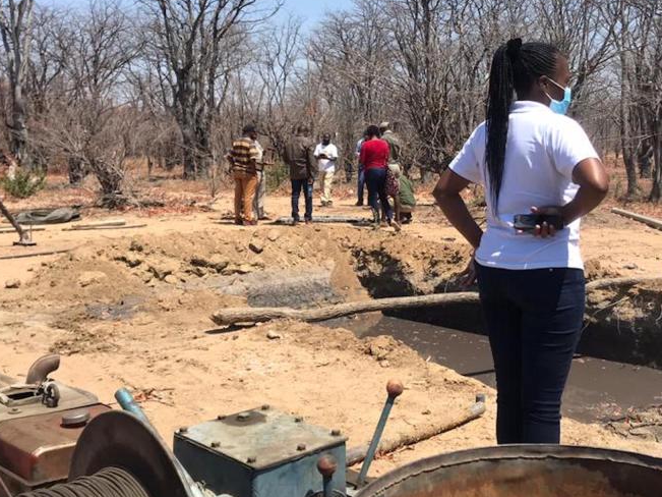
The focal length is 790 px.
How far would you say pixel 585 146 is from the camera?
2716mm

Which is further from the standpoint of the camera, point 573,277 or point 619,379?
point 619,379

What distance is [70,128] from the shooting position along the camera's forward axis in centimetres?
1802

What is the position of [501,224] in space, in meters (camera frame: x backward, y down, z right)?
(-2.81, -0.09, 0.61)

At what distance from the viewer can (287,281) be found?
11605 millimetres

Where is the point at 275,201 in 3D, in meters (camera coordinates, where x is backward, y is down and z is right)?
(-20.30, -1.22, -1.42)

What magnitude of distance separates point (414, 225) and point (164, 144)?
1786cm

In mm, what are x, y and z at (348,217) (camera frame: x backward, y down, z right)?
(-16047, -633, 355)

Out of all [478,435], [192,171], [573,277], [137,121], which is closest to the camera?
[573,277]

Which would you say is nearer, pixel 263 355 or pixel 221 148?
pixel 263 355

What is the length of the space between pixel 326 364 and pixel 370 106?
1807cm

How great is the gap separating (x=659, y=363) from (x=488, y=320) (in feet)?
20.0

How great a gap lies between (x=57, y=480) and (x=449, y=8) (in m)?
20.2

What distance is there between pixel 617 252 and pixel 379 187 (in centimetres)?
445

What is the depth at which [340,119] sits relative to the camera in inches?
1142

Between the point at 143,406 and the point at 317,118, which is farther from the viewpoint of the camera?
the point at 317,118

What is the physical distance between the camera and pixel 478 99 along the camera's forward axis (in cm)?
1742

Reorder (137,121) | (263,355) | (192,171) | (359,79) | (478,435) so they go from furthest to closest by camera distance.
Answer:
(192,171) → (359,79) → (137,121) → (263,355) → (478,435)

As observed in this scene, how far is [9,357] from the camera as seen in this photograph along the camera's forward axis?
682cm

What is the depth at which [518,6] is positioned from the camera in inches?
715

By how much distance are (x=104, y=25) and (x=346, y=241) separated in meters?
26.9

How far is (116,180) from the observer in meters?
18.2

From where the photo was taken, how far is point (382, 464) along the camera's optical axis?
180 inches
